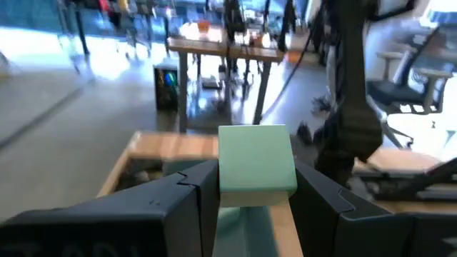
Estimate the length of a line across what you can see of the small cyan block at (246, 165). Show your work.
Physical span ≈ 3.0 cm
Edges: (219, 167), (293, 163)
Span in the image = sqrt((293 - 219)^2 + (167 - 163)^2) = 74 px
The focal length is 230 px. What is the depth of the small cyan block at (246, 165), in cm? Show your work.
Distance from the camera = focal length * physical span / span in the image = 230 * 3.0 / 74 = 9.3 cm
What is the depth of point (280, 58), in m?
1.476
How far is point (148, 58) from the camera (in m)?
3.965
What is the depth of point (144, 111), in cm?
237.0
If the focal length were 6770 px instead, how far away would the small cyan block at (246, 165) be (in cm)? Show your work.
Distance from the camera = focal length * physical span / span in the image = 6770 * 3.0 / 74 = 274.5 cm
